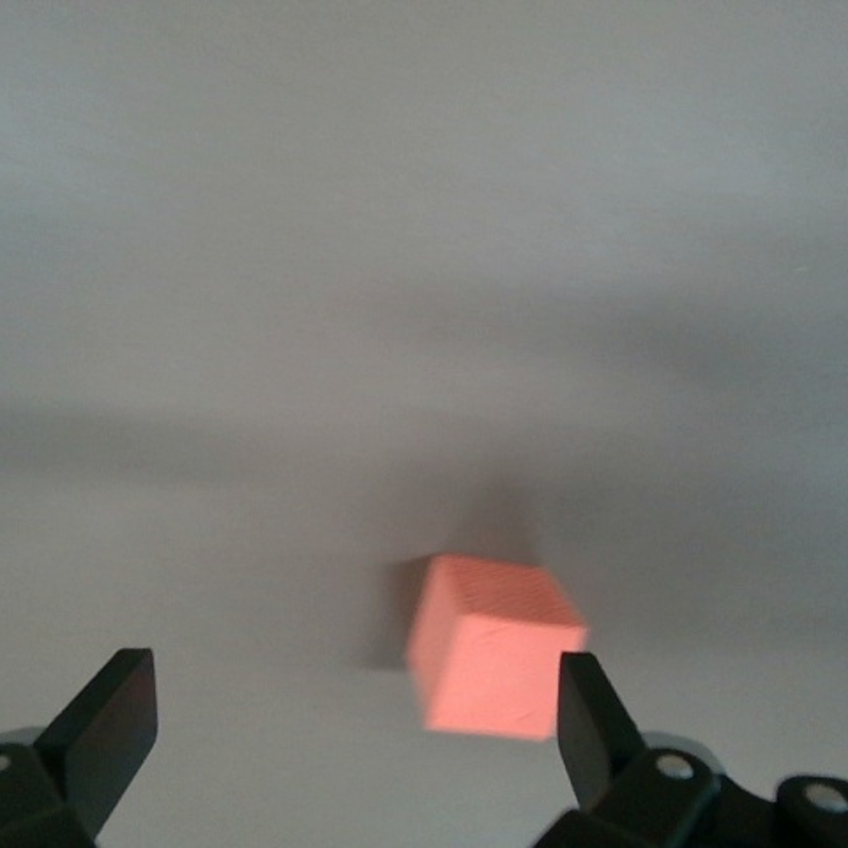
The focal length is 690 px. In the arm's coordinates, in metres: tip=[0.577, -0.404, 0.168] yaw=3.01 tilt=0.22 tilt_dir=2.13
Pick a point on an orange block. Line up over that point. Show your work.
Orange block: at (493, 647)
Where the gripper would land: (325, 470)
Gap right in the picture ≈ 0.069 m
Gap up in the picture ≈ -0.069 m
Picture right, in the arm's axes = (cos(yaw), sin(yaw)) = (cos(3.01), sin(3.01)) = (-0.991, 0.131)
Picture up, in the arm's axes = (-sin(yaw), cos(yaw)) = (-0.131, -0.991)
Move = gap right · picture right + gap up · picture up = 0.069 · (-0.991, 0.131) + (-0.069) · (-0.131, -0.991) = (-0.059, 0.077) m
Target = tip + move = (0.577, -0.404) + (-0.059, 0.077) = (0.518, -0.327) m
Length of the move = √((-0.059)² + 0.077²) = 0.097 m
Lined up before moving (within 0.02 m)? 0.097 ≥ 0.02, so no
